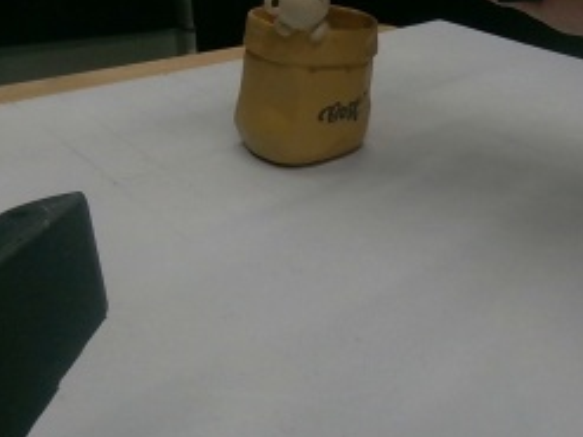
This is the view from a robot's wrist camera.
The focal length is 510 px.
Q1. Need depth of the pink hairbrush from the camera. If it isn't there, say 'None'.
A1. None

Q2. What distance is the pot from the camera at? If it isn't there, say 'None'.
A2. 283mm

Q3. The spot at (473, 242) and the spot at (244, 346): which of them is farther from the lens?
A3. the spot at (473, 242)

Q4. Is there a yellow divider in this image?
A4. no

